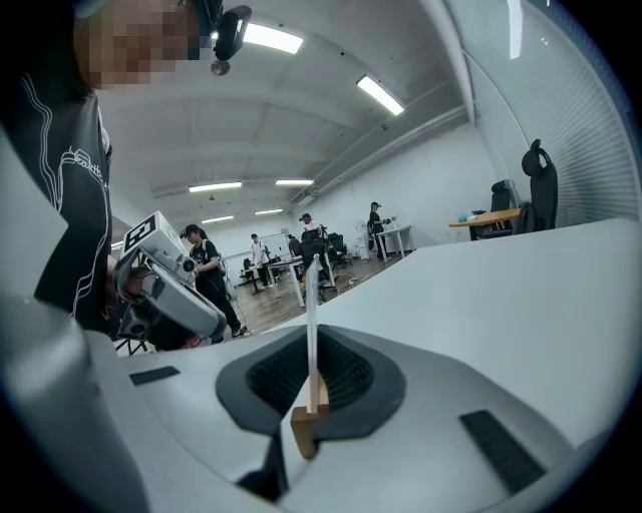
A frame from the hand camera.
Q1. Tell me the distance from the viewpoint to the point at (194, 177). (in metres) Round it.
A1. 3.49

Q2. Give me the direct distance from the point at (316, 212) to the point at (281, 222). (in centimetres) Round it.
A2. 179

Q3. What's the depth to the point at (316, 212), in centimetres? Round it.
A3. 721

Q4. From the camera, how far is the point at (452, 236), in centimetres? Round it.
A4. 309

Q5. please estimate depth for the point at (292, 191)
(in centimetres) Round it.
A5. 643

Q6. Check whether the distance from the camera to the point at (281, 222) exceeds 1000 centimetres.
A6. No.

